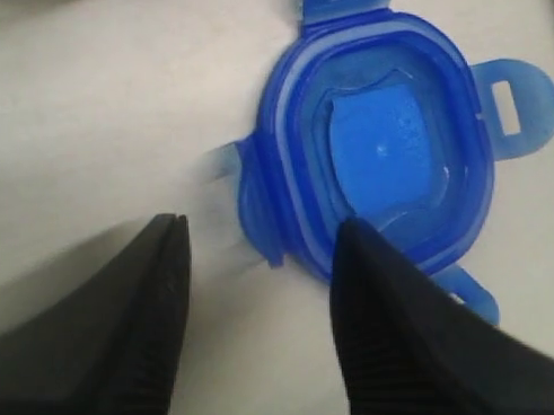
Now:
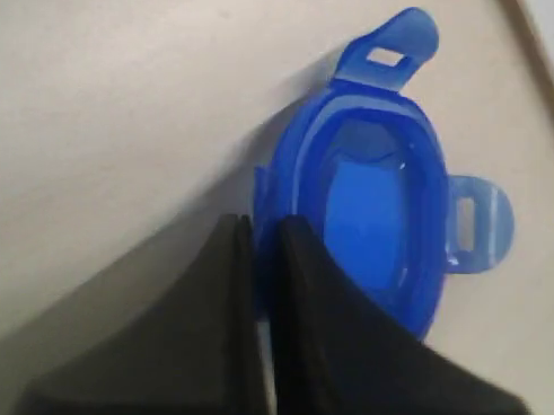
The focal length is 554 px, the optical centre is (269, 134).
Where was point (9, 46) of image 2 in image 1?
[166, 58]
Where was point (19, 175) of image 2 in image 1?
[149, 175]
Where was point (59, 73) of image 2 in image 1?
[201, 90]
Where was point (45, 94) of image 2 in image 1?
[186, 106]
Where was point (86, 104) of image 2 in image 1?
[217, 123]
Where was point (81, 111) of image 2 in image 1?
[212, 128]
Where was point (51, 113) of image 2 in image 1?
[187, 124]
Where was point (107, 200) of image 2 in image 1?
[217, 216]
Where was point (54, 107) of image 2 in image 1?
[191, 120]
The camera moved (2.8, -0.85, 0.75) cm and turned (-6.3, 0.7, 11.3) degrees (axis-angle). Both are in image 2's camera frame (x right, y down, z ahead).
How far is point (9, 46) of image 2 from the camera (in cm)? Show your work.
Same point in image 1: (166, 58)
Lens distortion: small
With the camera's turn undone = (166, 58) rotated by (6.3, -0.7, -11.3) degrees = (138, 18)
Parallax in x = 138 − 9 = 129 px
Pixels from centre = 138 − 269 = -131 px
Depth = (focal length × move right − pixels from centre × move ahead) ÷ parallax = (554 × 2.8 − (-131) × 0.75) ÷ 129 = (1551.2 − (-98.25)) ÷ 129 = 1649.45 ÷ 129 = 12.8 cm
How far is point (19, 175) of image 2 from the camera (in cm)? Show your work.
Same point in image 1: (149, 175)
Lens distortion: small
With the camera's turn undone = (149, 175) rotated by (6.3, -0.7, -11.3) degrees = (147, 138)
Parallax in x = 147 − 19 = 128 px
Pixels from centre = 147 − 269 = -122 px
Depth = (focal length × move right − pixels from centre × move ahead) ÷ parallax = (554 × 2.8 − (-122) × 0.75) ÷ 128 = (1551.2 − (-91.5)) ÷ 128 = 1642.7 ÷ 128 = 12.8 cm
